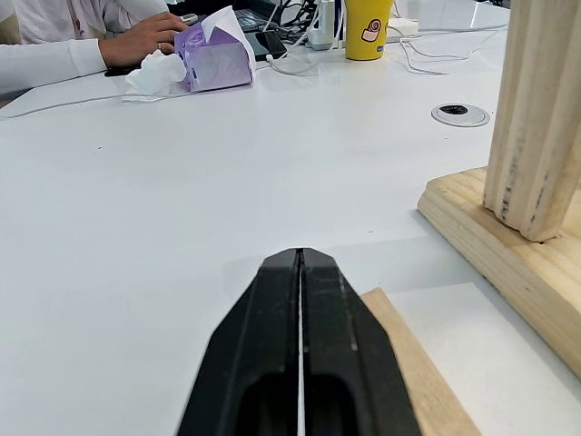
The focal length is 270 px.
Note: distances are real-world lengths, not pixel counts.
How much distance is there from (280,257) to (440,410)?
0.090m

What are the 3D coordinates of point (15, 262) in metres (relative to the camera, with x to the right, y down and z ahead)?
(-0.194, 0.017, 0.188)

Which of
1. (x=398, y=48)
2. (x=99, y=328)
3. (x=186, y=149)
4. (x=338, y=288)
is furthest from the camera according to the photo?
(x=398, y=48)

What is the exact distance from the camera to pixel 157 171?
264 mm

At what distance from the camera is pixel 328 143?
0.934ft

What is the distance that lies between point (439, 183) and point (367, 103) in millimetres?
218

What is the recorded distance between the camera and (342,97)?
374 mm

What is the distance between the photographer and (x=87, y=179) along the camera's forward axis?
26.1cm

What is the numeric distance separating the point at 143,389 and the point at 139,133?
30.6 cm

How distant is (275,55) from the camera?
1.778 feet

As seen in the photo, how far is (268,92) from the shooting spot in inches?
16.09

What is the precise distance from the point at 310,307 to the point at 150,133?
1.143 feet

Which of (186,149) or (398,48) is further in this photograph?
(398,48)

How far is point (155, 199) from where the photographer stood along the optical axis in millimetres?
232

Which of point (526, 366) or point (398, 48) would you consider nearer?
point (526, 366)

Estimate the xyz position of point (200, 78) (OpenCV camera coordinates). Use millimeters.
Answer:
(-146, -241, 417)

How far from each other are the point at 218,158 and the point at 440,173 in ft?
0.676

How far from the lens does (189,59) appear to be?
1.328 ft

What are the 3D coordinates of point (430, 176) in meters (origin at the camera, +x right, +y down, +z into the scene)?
(0.112, -0.052, 0.231)

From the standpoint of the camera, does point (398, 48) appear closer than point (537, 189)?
No

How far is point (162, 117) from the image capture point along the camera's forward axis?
36.0 cm

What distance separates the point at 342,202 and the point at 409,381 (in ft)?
0.436

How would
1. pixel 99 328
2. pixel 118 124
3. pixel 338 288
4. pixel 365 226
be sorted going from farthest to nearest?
pixel 118 124 → pixel 365 226 → pixel 99 328 → pixel 338 288
